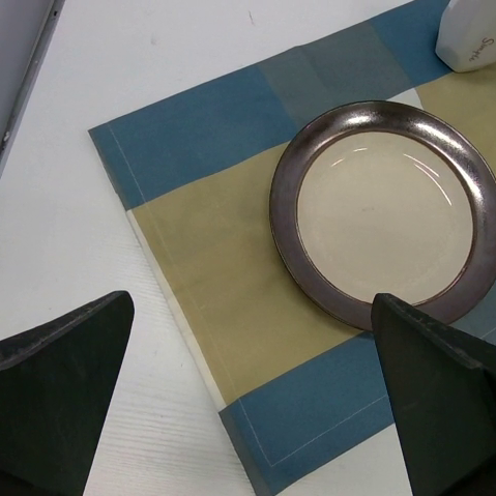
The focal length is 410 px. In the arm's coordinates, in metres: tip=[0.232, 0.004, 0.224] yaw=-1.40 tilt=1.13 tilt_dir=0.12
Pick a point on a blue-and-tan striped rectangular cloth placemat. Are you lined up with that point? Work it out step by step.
Blue-and-tan striped rectangular cloth placemat: at (210, 268)
Going straight down, the gripper lands at: (235, 331)
Gap right in the picture ≈ -0.024 m
Gap up in the picture ≈ 0.056 m
Picture right, in the arm's axes = (cos(yaw), sin(yaw)) = (cos(-1.40), sin(-1.40)) = (0.170, -0.985)
Picture up, in the arm's axes = (-sin(yaw), cos(yaw)) = (0.985, 0.170)
Move = gap right × picture right + gap up × picture up = -0.024 × (0.170, -0.985) + 0.056 × (0.985, 0.170) = (0.051, 0.033) m
Target = tip + move = (0.232, 0.004) + (0.051, 0.033) = (0.283, 0.037) m
Distance to move = √(0.051² + 0.033²) = 0.061 m
Lined up (within 0.02 m)? 0.061 ≥ 0.02, so no
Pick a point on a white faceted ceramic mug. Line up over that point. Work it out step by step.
White faceted ceramic mug: at (489, 34)
Going straight down, the gripper lands at: (235, 331)
Gap right in the picture ≈ 0.228 m
Gap up in the picture ≈ 0.272 m
Picture right, in the arm's axes = (cos(yaw), sin(yaw)) = (cos(-1.40), sin(-1.40)) = (0.170, -0.985)
Picture up, in the arm's axes = (-sin(yaw), cos(yaw)) = (0.985, 0.170)
Move = gap right × picture right + gap up × picture up = 0.228 × (0.170, -0.985) + 0.272 × (0.985, 0.170) = (0.307, -0.178) m
Target = tip + move = (0.232, 0.004) + (0.307, -0.178) = (0.539, -0.174) m
Distance to move = √(0.307² + (-0.178)²) = 0.355 m
Lined up to begin with (within 0.02 m)? 0.355 ≥ 0.02, so no
